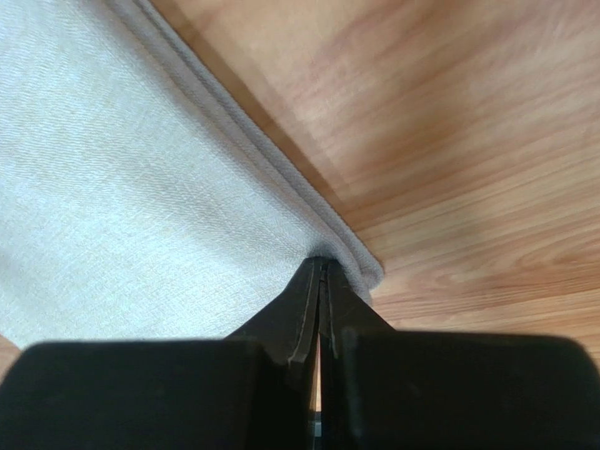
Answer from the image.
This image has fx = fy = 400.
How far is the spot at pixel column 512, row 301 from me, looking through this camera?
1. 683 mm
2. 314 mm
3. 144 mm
3
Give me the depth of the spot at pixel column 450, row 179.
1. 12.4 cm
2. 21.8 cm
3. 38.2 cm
1
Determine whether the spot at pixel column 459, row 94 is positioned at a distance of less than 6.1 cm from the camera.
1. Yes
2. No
2
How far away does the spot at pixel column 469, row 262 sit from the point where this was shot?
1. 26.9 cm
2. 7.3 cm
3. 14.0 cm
3
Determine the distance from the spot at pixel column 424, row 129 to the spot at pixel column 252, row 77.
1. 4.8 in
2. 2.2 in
2
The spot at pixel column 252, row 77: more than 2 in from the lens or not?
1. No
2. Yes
2
